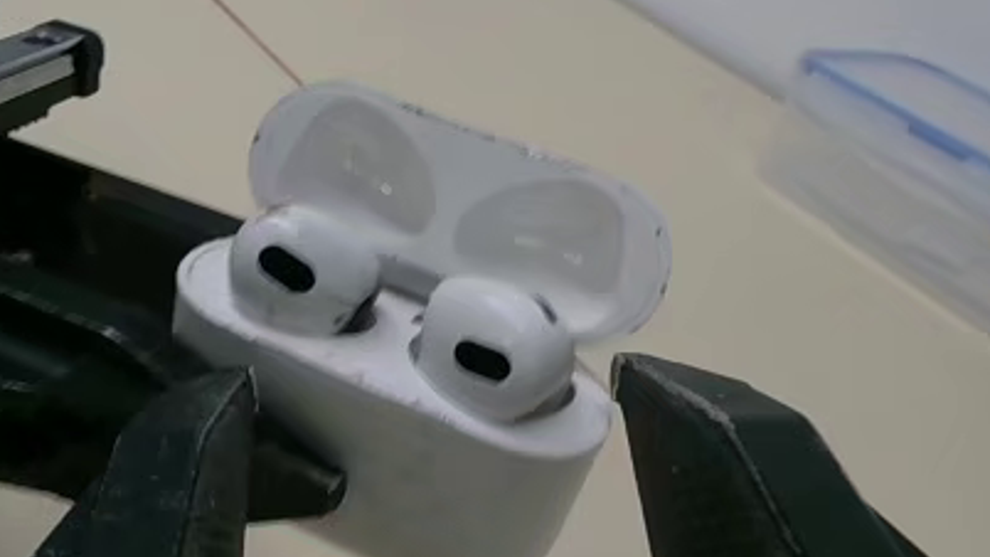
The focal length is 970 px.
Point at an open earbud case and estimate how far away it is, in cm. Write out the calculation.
Position in the image: (417, 439)
Endpoints: (207, 245), (613, 423)
Apparent span = sqrt((613 - 207)^2 + (423 - 245)^2) = 443 px
True span: about 5.3 cm
Depth = focal length * true span / apparent span = 970 * 5.3 / 443 = 11.6 cm
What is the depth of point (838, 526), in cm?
6.7
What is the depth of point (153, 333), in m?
0.114
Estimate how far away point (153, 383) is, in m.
0.110
